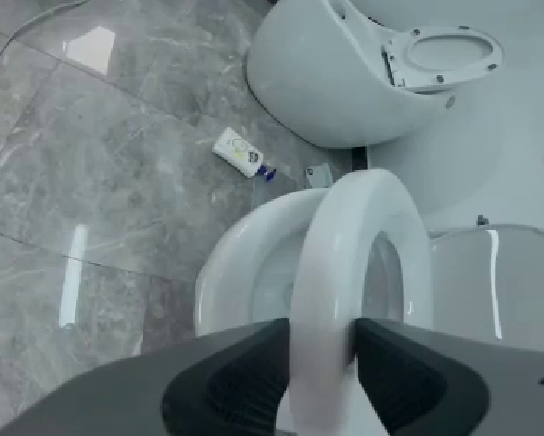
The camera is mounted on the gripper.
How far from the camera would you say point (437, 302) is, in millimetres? 398 mm.
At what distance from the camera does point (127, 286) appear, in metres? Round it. 0.44 m.
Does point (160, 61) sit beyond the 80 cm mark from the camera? No.
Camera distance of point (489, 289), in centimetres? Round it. 33 cm.
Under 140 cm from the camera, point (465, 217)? Yes.
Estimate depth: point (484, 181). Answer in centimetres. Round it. 59 cm.
